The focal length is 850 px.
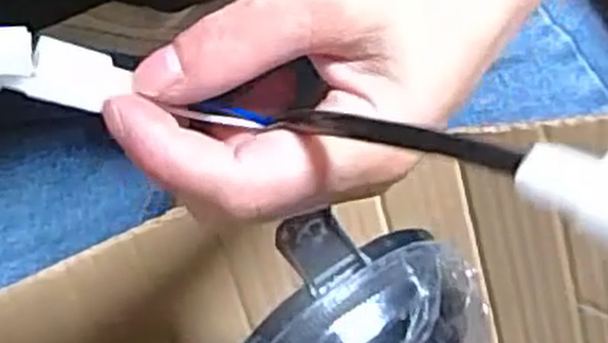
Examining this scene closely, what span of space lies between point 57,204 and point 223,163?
0.706ft

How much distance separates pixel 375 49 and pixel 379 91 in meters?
0.010

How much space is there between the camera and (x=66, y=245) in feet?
1.247

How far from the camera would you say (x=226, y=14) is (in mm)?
197

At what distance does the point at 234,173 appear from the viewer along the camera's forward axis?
18.7 cm

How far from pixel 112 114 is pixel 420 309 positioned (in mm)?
135

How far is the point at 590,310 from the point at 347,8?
0.240 metres

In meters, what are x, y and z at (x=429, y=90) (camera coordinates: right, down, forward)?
(0.028, -0.018, 0.197)

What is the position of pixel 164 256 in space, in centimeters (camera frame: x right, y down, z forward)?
(-6.3, 3.8, 37.3)

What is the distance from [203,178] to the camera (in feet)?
0.615

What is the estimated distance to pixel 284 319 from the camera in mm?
274

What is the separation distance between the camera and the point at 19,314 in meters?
0.347

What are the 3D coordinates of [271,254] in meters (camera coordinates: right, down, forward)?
(-0.016, 0.038, 0.390)

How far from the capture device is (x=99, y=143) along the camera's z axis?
0.392 meters

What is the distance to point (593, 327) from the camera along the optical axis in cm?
38.5

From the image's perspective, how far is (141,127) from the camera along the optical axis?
0.624 feet

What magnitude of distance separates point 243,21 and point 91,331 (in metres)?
0.213

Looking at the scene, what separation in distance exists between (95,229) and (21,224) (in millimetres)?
34
